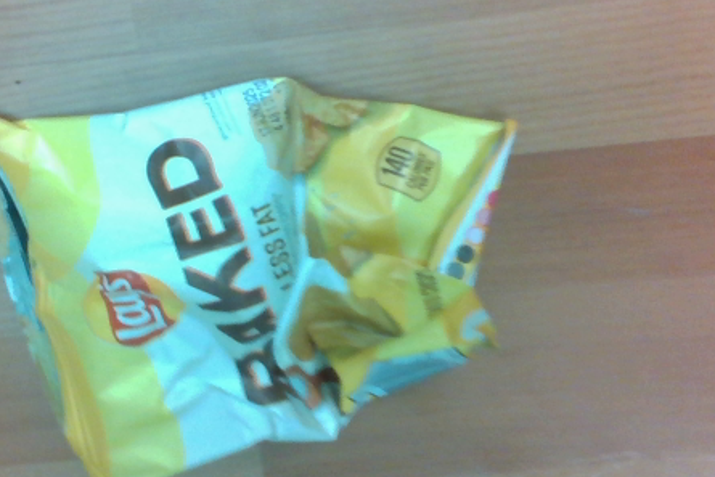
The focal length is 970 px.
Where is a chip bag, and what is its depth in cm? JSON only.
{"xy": [238, 262], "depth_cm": 28.7}
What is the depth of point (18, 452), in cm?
32.2
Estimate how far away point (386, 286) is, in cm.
27.7
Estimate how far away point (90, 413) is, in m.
0.244
